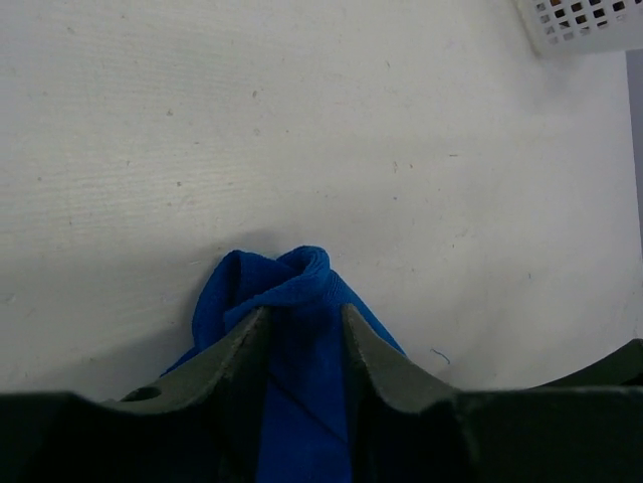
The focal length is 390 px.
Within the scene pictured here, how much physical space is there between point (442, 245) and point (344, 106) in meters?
0.12

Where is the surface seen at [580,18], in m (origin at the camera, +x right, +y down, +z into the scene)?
(0.202, -0.181, 0.311)

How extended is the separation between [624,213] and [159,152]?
55.8 centimetres

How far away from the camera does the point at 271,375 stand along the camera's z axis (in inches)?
6.78

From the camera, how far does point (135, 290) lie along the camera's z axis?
0.526ft

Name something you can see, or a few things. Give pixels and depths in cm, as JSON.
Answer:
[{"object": "cloth", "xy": [301, 302], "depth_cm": 16.5}]

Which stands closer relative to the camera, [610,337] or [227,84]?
[227,84]

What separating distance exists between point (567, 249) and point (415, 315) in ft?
0.77

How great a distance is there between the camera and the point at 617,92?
19.23 inches

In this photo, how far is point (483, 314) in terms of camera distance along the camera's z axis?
0.31m

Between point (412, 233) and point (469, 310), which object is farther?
point (469, 310)

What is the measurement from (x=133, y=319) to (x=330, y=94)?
15.4 cm

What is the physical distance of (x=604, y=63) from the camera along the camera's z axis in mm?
465

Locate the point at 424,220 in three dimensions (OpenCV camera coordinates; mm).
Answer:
(65, -16, 266)

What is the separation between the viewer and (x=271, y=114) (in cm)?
19.9

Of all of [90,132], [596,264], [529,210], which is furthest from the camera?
[596,264]

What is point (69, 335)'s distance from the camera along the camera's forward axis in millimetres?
146

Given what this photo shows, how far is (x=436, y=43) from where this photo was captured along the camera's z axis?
0.28 m
